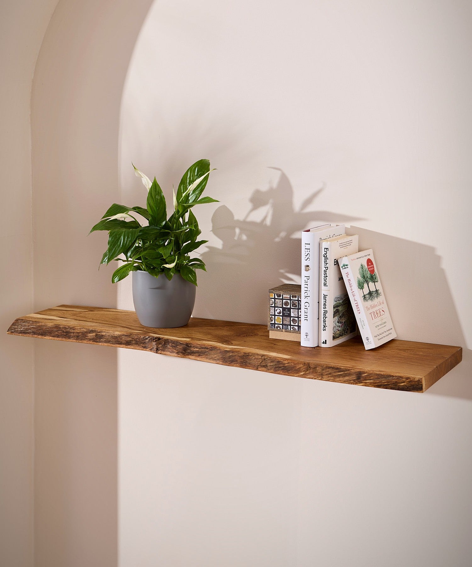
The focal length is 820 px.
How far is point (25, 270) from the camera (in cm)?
215.4
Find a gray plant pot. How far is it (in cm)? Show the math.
Location: (162, 300)
Endpoints: (132, 289), (193, 309)
Apparent size = sqrt((193 - 132)^2 + (309 - 289)^2) = 64 px
True size: about 14.0 cm
Depth = focal length * true size / apparent size = 820 * 14.0 / 64 = 179.4 cm
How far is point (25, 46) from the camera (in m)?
2.053
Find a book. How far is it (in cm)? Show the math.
Location: (313, 279)
Endpoints: (304, 346), (319, 226)
Apparent size = sqrt((319 - 304)^2 + (346 - 226)^2) = 121 px
True size: about 24.4 cm
Depth = focal length * true size / apparent size = 820 * 24.4 / 121 = 165.4 cm
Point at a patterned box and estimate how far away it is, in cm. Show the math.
Location: (285, 312)
Endpoints: (284, 338), (285, 283)
Apparent size = sqrt((285 - 284)^2 + (338 - 283)^2) = 55 px
True size: about 11.6 cm
Depth = focal length * true size / apparent size = 820 * 11.6 / 55 = 172.9 cm
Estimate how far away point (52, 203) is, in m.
2.126
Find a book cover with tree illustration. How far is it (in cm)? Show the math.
Location: (335, 292)
Endpoints: (333, 345), (336, 236)
Apparent size = sqrt((336 - 333)^2 + (345 - 236)^2) = 109 px
True size: about 22.1 cm
Depth = focal length * true size / apparent size = 820 * 22.1 / 109 = 166.3 cm
